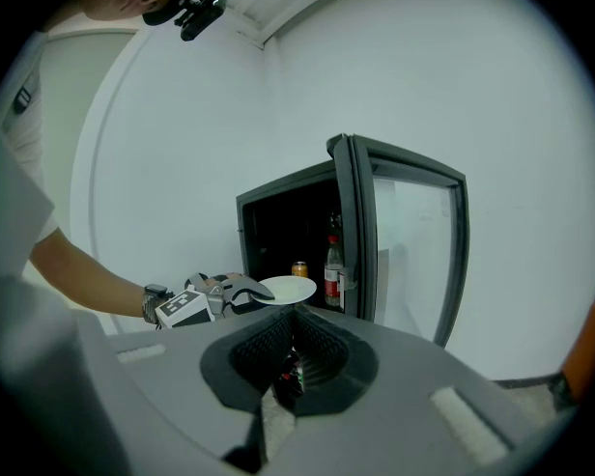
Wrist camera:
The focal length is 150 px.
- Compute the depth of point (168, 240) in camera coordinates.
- roughly 0.489 m
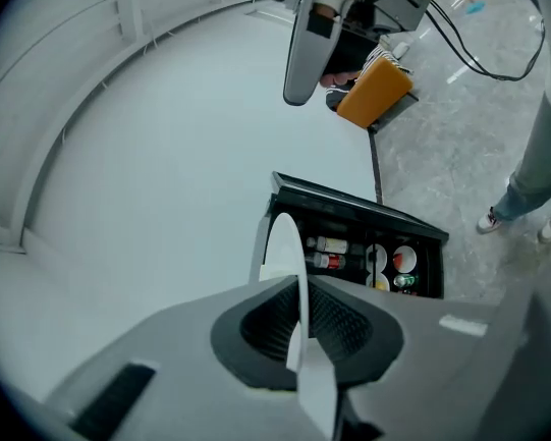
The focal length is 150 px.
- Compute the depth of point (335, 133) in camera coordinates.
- roughly 1.150 m
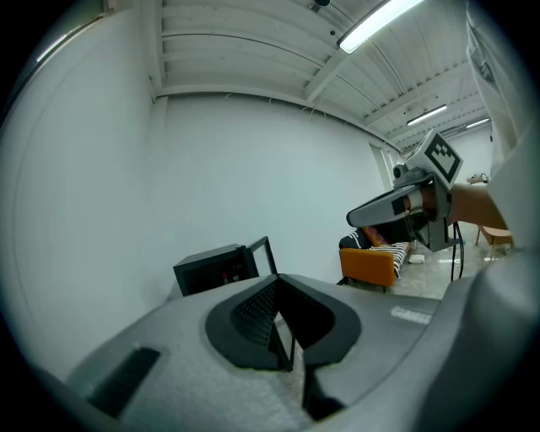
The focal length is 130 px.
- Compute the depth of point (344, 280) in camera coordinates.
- roughly 1.571 m
